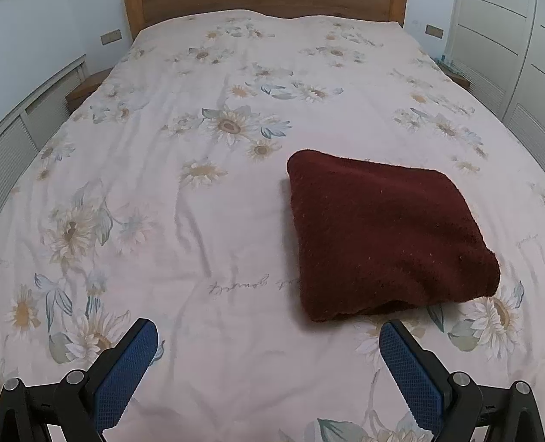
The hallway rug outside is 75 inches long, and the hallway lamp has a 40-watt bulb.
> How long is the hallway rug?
75 inches
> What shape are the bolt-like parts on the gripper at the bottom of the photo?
Round
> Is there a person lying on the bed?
No, nobody is lying on the bed.
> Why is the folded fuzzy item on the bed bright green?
It isn't bright green; it's a dark reddish brown.
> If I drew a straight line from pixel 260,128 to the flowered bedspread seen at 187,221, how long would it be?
26.4cm
